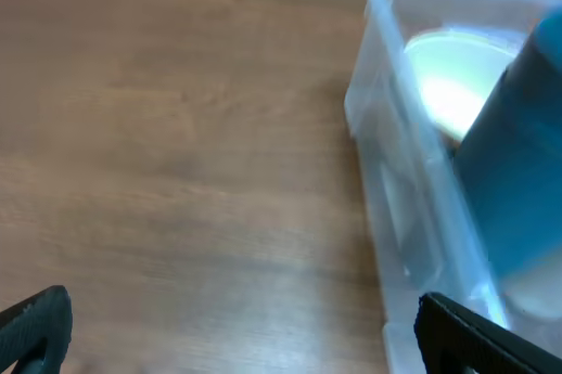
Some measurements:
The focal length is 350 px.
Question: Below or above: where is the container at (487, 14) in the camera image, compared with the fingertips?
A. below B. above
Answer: B.

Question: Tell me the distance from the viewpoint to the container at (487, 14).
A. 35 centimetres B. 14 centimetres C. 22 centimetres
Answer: A.

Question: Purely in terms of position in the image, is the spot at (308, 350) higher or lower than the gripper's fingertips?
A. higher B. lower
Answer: B.

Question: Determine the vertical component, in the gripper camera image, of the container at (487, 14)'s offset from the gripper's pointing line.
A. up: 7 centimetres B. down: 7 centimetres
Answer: A.

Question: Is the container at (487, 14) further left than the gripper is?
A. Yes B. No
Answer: B.

